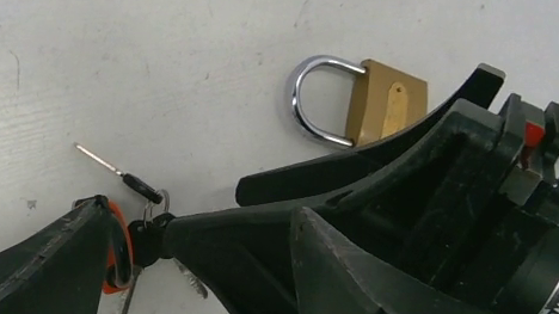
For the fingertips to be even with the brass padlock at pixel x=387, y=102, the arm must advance 0.156 m.
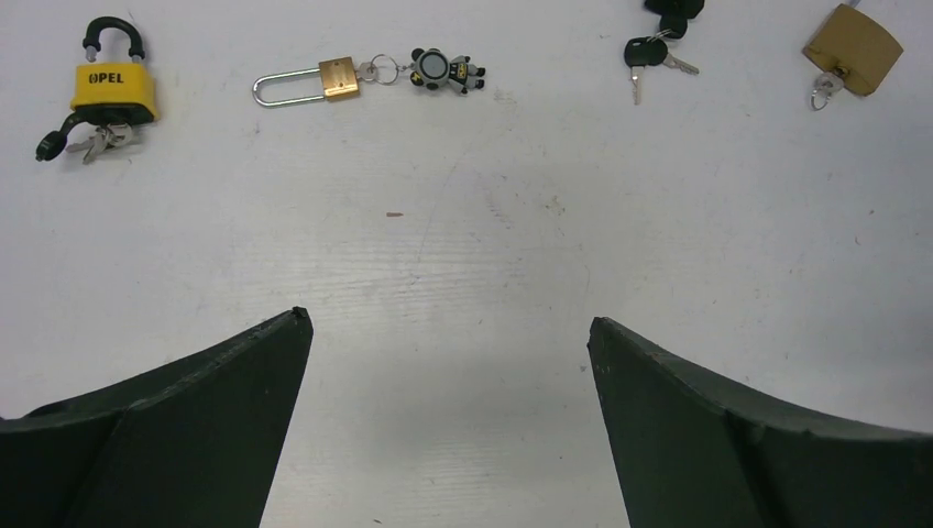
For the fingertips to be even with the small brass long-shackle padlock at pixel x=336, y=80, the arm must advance 0.260 m.
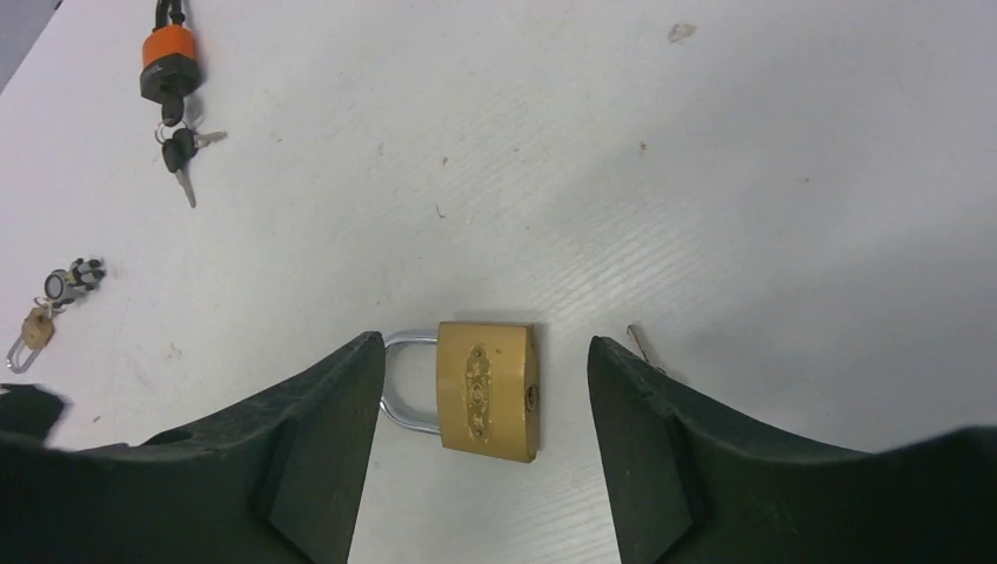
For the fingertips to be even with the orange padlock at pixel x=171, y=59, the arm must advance 0.268 m.
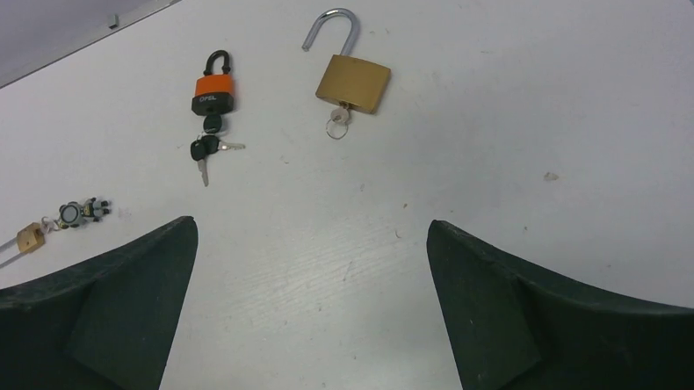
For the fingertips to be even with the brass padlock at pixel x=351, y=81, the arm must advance 0.250 m.
